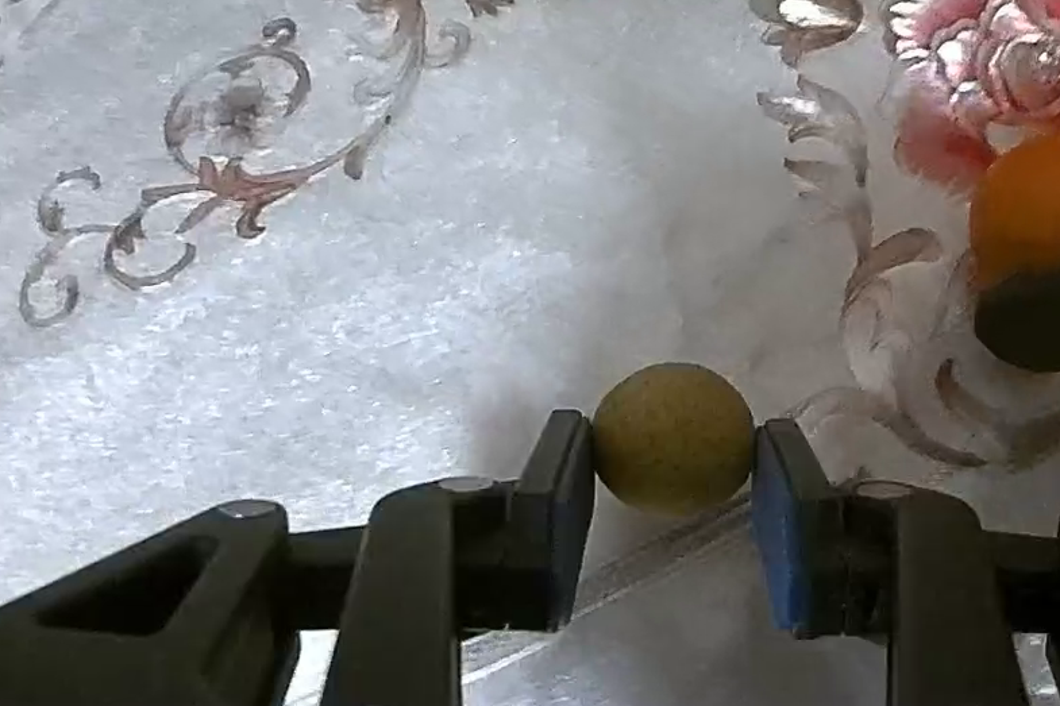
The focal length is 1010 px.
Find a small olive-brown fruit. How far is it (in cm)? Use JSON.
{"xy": [674, 438], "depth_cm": 14.6}
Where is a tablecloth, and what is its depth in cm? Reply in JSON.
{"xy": [124, 350], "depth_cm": 19.0}
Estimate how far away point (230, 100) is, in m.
0.217
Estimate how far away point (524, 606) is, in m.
0.104
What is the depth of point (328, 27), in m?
0.226
